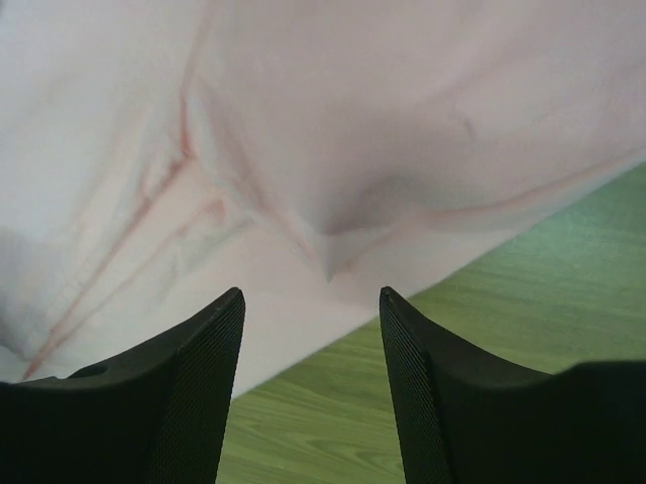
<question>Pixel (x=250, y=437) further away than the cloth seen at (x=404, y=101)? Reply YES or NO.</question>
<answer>YES.</answer>
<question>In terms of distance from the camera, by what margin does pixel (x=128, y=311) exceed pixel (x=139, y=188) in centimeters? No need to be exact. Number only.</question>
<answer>5</answer>
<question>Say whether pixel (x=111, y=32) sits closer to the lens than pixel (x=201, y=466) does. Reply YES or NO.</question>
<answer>NO.</answer>
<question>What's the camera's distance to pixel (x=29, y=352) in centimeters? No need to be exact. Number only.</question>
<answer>33</answer>
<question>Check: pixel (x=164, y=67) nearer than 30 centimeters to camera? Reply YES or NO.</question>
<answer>YES.</answer>
